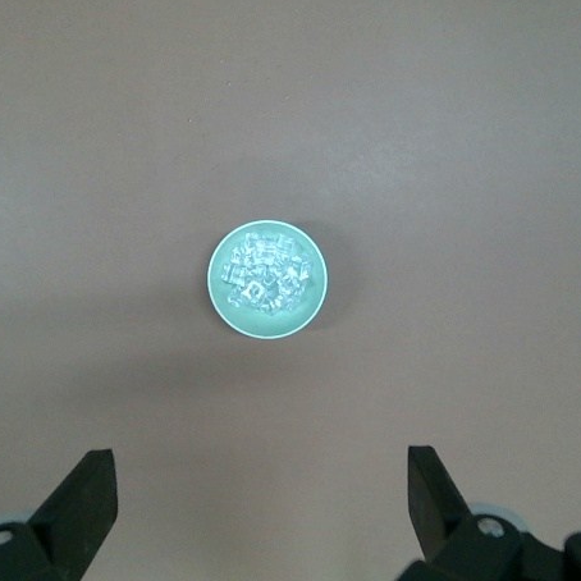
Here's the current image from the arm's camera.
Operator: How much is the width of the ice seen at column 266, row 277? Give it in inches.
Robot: That'd be about 4.1 inches.
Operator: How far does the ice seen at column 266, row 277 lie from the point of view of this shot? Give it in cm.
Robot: It's roughly 59.4 centimeters from the lens.
